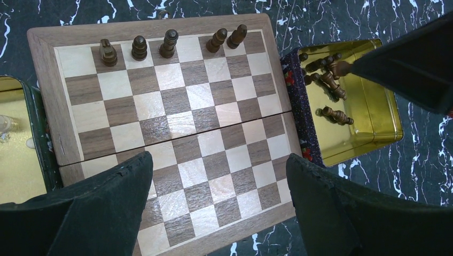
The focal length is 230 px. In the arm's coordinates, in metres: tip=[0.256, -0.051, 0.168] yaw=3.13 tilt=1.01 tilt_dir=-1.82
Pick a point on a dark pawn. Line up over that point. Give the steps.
Dark pawn: at (167, 46)
Going straight down, the gripper lands at: (180, 154)
Offset right in the image ≈ -0.022 m
Offset up in the image ≈ 0.117 m
Image right, in the arm's axes = (cos(yaw), sin(yaw)) = (cos(3.13), sin(3.13)) = (-1.000, 0.012)
Image up, in the arm's axes = (-sin(yaw), cos(yaw)) = (-0.012, -1.000)
Move = offset right * image right + offset up * image up = -0.022 * (-1.000, 0.012) + 0.117 * (-0.012, -1.000) = (0.021, -0.117) m
Goal = tip + move = (0.256, -0.051) + (0.021, -0.117) = (0.277, -0.168) m
Distance to move = sqrt(0.021^2 + (-0.117)^2) = 0.119 m
Lined up before the move (within 0.02 m)? 0.119 >= 0.02, so no
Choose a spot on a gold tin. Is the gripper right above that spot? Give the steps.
Gold tin: at (346, 141)
Going straight down, the gripper lands at: (180, 154)
Offset right in the image ≈ 0.282 m
Offset up in the image ≈ 0.021 m
Image right, in the arm's axes = (cos(yaw), sin(yaw)) = (cos(3.13), sin(3.13)) = (-1.000, 0.012)
Image up, in the arm's axes = (-sin(yaw), cos(yaw)) = (-0.012, -1.000)
Move = offset right * image right + offset up * image up = 0.282 * (-1.000, 0.012) + 0.021 * (-0.012, -1.000) = (-0.282, -0.018) m
Goal = tip + move = (0.256, -0.051) + (-0.282, -0.018) = (-0.026, -0.069) m
Distance to move = sqrt((-0.282)^2 + (-0.018)^2) = 0.283 m
Lined up (within 0.02 m)? 0.283 >= 0.02, so no
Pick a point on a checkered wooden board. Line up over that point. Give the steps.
Checkered wooden board: at (219, 174)
Going straight down, the gripper lands at: (180, 154)
Offset right in the image ≈ 0.047 m
Offset up in the image ≈ -0.024 m
Image right, in the arm's axes = (cos(yaw), sin(yaw)) = (cos(3.13), sin(3.13)) = (-1.000, 0.012)
Image up, in the arm's axes = (-sin(yaw), cos(yaw)) = (-0.012, -1.000)
Move = offset right * image right + offset up * image up = 0.047 * (-1.000, 0.012) + (-0.024) * (-0.012, -1.000) = (-0.047, 0.025) m
Goal = tip + move = (0.256, -0.051) + (-0.047, 0.025) = (0.209, -0.026) m
Distance to move = sqrt((-0.047)^2 + 0.025^2) = 0.053 m
Lined up before the move (within 0.02 m)? 0.053 >= 0.02, so no
